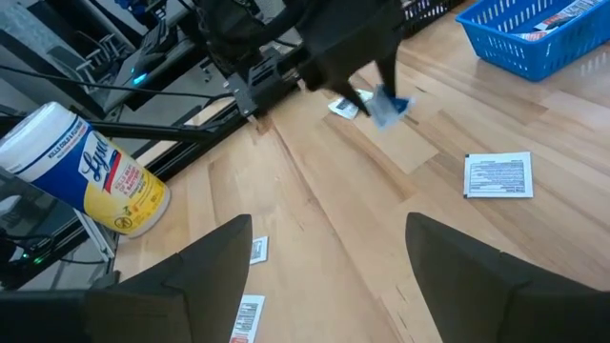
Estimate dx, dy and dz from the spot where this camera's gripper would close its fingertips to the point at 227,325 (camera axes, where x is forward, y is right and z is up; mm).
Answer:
(-29, -30, -21)

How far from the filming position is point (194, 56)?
0.938 meters

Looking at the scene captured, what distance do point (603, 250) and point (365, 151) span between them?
0.222 m

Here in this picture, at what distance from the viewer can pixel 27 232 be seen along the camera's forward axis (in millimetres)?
1577

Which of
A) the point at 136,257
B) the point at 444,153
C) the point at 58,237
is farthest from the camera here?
the point at 58,237

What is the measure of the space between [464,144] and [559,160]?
0.076 metres

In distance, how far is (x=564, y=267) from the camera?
206 millimetres

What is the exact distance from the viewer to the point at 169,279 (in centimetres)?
6.0

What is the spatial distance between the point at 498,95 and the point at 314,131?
0.226m

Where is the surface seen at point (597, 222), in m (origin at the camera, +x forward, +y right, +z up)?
(0.212, 0.205, -0.034)

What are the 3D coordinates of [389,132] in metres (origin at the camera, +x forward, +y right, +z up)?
(0.367, 0.104, 0.048)

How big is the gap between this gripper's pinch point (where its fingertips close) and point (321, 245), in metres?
0.213

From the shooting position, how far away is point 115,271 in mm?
468

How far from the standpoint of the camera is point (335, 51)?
0.639 ft

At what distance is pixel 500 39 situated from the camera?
30.4 cm

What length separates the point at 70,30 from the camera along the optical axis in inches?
158.33

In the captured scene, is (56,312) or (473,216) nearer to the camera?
(56,312)

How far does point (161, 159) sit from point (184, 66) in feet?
1.568

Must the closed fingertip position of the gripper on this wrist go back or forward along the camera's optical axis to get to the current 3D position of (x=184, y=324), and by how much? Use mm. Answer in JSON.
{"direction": "back", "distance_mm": 52}

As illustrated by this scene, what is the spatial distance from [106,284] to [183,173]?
21.0 cm

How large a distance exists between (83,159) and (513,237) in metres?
0.491

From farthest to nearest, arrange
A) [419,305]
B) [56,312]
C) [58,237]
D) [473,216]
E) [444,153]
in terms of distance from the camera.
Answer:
[58,237] → [444,153] → [473,216] → [419,305] → [56,312]

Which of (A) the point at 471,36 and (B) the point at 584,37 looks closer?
(B) the point at 584,37

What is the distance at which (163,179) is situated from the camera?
0.568 meters

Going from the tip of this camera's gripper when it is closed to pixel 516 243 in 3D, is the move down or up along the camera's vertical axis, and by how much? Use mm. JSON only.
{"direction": "down", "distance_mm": 34}

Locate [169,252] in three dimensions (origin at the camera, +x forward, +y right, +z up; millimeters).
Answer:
(434, -188, -111)

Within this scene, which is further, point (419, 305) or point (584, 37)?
point (584, 37)
